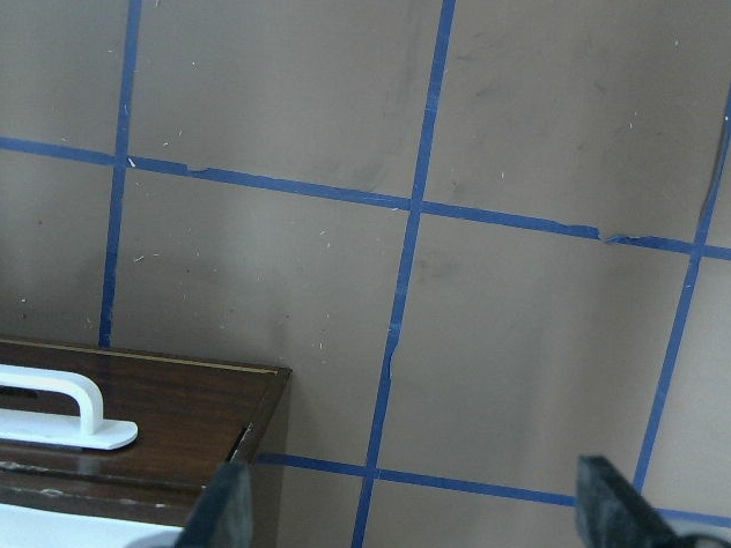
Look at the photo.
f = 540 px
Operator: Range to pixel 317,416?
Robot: 471 mm.
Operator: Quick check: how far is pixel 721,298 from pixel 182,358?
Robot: 460 mm.
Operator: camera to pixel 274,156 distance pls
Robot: 440 mm.
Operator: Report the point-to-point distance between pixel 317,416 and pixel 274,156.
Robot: 226 mm.
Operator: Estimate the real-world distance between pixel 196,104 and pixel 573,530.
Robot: 493 mm.
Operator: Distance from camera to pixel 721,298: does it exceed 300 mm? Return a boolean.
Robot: True
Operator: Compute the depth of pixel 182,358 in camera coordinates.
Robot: 458 mm.
